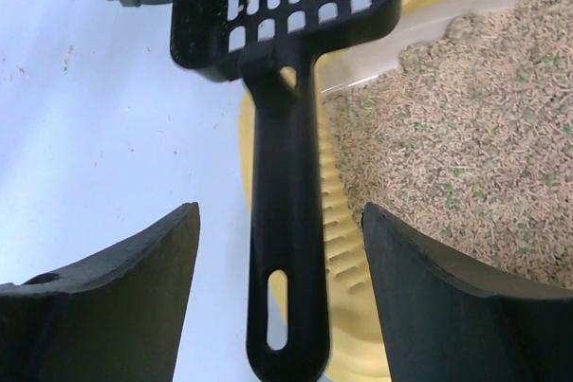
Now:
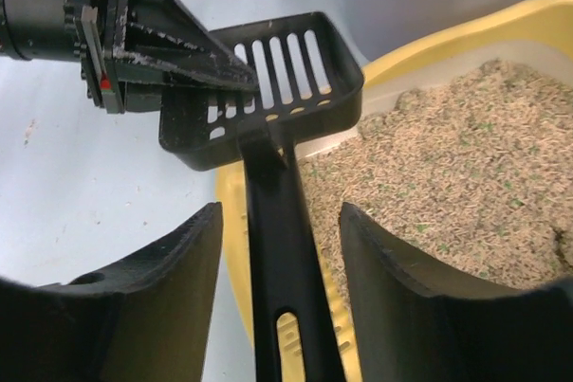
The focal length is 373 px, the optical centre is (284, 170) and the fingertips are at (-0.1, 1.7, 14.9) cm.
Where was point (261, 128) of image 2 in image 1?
[267, 55]
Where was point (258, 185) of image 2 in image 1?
[267, 120]
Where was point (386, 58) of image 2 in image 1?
out of view
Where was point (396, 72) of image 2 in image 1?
out of view
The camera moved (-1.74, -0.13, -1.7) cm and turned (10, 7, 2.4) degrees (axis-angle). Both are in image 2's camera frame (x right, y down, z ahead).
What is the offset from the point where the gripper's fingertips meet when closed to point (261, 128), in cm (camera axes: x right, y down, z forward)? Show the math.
Match in image 1: (267, 55)
Lens distortion: small
Without the rotation = (267, 55) rotated by (-10, -7, -2.4) degrees = (219, 124)
Disparity in x = 219 - 261 = -42 px
Pixels from centre = 219 - 284 = -65 px
Depth = (focal length × move right - pixels from centre × move ahead) / disparity = (373 × (-1.74) - (-65) × (-1.7)) / (-42) = (-649.02 - 110.5) / (-42) = -759.52 / (-42) = 18.1 cm
Right of the camera = (x - centre x) × depth / focal length = (261 - 284) × 18.1 / 373 = -1.1 cm
Down from the camera = (y - centre y) × depth / focal length = (128 - 170) × 18.1 / 373 = -2.0 cm
Offset = (right, down, depth) - fingertips = (-1.1, -2.0, 18.1) - (-0.1, 1.7, 14.9) = (-1.0, -3.7, 3.2) cm
Between the fingers? no
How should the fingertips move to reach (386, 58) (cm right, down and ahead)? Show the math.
Match in image 1: out of view, so can't triangulate
Depth by eye ≈ 29.1 cm
Right of the camera ≈ 8.1 cm
Down from the camera ≈ -8.8 cm
Offset = (right, down, depth) - fingertips = (8.1, -8.8, 29.1) - (-0.1, 1.7, 14.9) = (8.2, -10.5, 14.2) cm
Between the fingers? no
